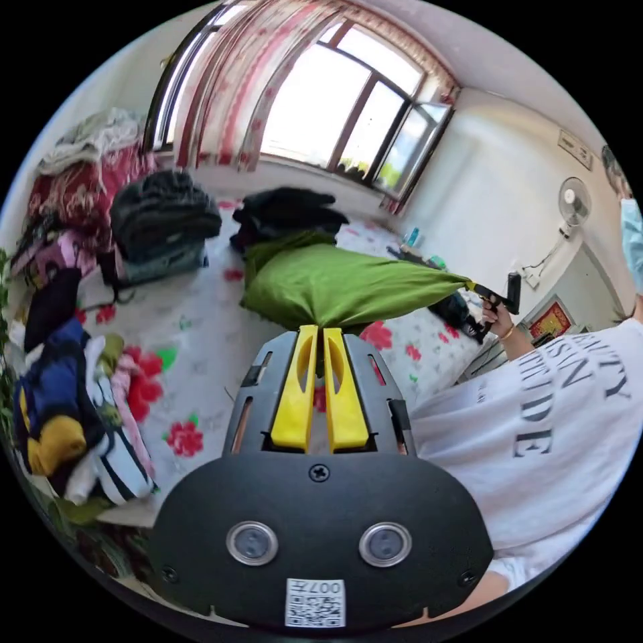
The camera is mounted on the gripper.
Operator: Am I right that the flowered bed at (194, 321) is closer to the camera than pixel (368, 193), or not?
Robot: Yes
